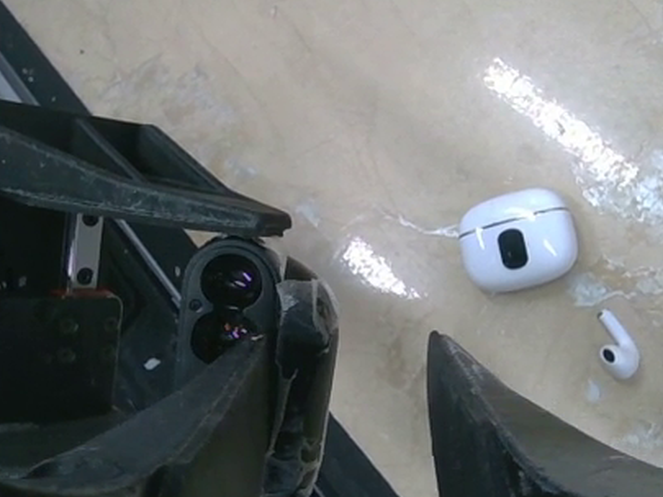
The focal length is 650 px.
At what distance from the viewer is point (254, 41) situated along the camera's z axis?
0.42m

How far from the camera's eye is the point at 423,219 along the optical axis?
0.34 meters

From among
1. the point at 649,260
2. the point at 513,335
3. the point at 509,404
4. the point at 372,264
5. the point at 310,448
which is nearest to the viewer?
the point at 509,404

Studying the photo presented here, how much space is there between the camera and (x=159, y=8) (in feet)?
1.55

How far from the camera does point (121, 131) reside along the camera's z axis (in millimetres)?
202

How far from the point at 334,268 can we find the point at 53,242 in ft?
0.62

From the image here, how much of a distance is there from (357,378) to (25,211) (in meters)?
0.20

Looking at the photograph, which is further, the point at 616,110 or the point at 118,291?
the point at 118,291

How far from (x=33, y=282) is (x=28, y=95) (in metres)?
0.40

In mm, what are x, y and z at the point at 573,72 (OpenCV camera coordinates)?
(120, -87, 315)

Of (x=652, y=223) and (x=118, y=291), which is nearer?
(x=652, y=223)

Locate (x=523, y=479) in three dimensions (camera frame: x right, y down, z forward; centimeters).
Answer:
(2.0, 2.4, 6.4)

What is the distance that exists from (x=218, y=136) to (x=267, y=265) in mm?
287

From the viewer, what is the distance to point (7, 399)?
0.19 meters

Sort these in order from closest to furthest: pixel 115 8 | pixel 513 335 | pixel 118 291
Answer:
pixel 513 335 → pixel 118 291 → pixel 115 8

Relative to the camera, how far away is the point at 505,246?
29.4cm

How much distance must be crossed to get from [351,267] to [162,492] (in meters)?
0.30

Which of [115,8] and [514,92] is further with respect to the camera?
[115,8]

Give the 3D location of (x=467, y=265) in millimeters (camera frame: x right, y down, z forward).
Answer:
(65, 8, 307)

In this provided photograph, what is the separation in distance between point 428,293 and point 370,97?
119 millimetres

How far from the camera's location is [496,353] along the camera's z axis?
0.31m

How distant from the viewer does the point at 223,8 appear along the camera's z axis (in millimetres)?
441

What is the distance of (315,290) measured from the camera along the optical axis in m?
0.15
